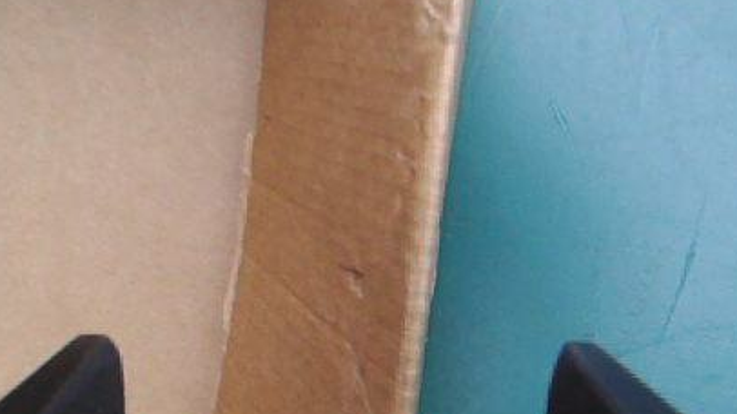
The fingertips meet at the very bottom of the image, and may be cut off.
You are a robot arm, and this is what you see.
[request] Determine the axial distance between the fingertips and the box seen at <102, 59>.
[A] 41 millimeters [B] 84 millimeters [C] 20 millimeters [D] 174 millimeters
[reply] D
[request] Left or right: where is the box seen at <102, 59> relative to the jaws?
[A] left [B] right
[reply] A
